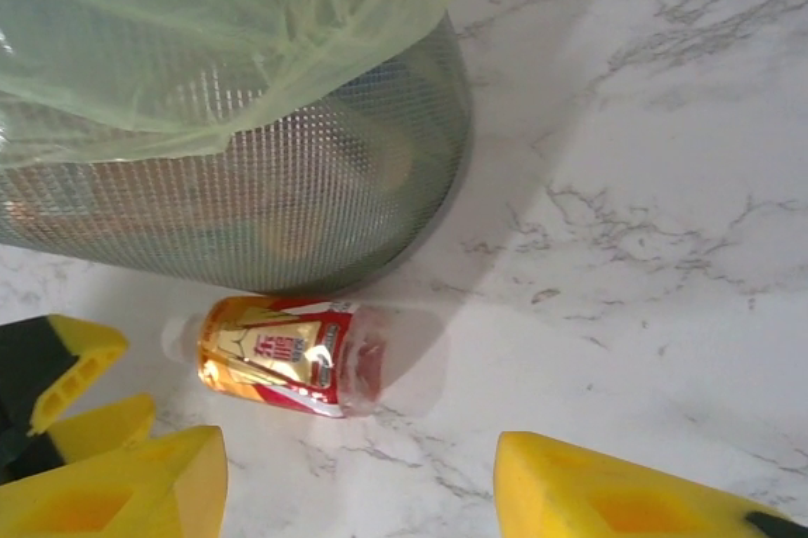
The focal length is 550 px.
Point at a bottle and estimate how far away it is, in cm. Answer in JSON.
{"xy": [307, 356], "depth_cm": 27.4}
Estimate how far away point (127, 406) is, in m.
0.336
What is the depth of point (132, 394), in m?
0.387
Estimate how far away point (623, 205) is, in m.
0.286
